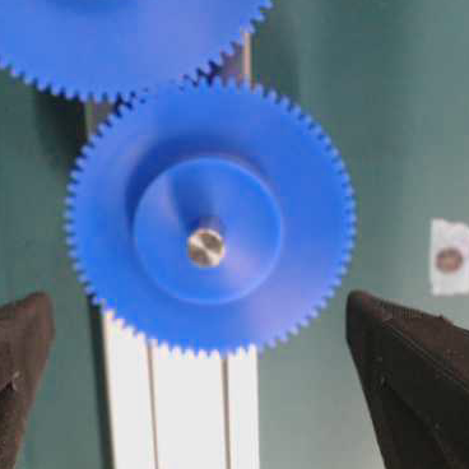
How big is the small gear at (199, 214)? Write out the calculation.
Real size ~ 10.0 cm
Endpoints: (67, 197), (353, 235)
Size in the image = sqrt((353 - 67)**2 + (235 - 197)**2) = 289 px
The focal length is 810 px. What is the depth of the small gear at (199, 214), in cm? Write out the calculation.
Depth = focal length * real size / size in the image = 810 * 10.0 / 289 = 28.0 cm
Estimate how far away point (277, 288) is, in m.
0.287
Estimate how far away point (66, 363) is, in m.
0.355
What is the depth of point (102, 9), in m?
0.263
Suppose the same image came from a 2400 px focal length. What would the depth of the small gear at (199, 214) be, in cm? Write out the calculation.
Depth = focal length * real size / size in the image = 2400 * 10.0 / 289 = 83.0 cm
